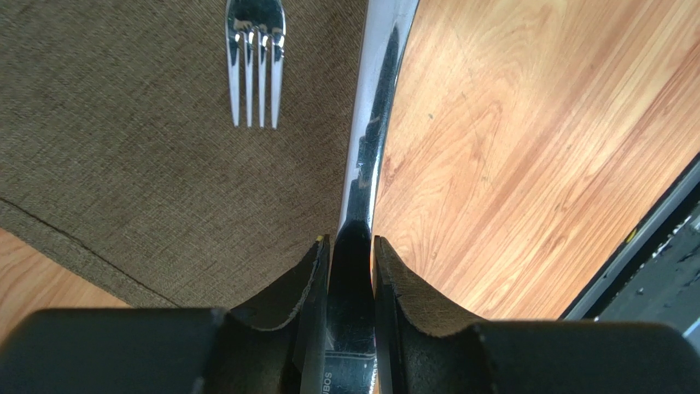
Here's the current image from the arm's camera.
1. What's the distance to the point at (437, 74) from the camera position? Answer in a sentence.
Its depth is about 17.6 centimeters.
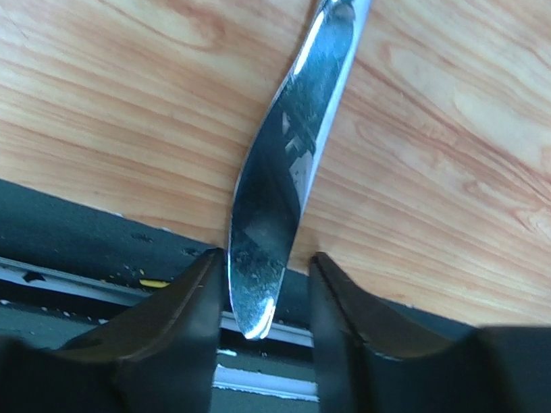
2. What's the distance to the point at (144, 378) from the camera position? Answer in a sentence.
Its depth is about 6.0 centimeters.
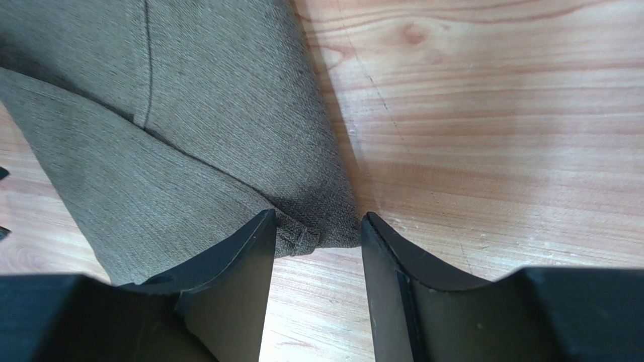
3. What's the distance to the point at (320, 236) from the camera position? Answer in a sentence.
Its depth is about 16.6 centimeters.
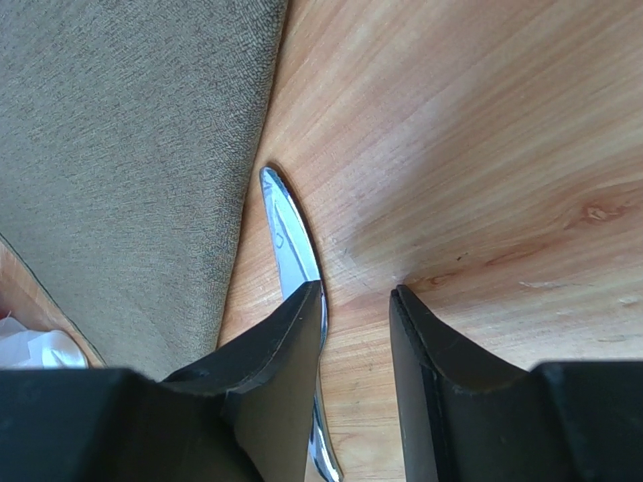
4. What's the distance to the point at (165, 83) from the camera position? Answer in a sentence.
Its depth is about 15.8 centimeters.
